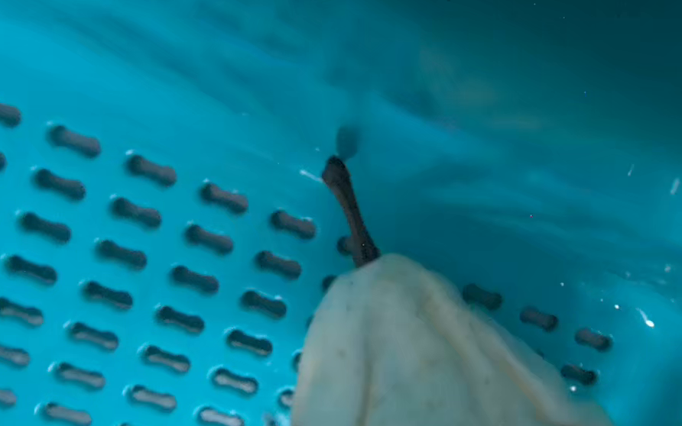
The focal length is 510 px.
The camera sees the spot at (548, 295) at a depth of 5 in.
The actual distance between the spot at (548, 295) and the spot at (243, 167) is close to 3 in.
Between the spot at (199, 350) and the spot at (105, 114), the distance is 2 in.
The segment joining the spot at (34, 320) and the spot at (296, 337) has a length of 2 in.
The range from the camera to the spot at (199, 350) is 5 in.
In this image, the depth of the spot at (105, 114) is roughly 5 in.
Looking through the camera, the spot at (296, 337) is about 5 in away.
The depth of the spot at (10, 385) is 6 in.
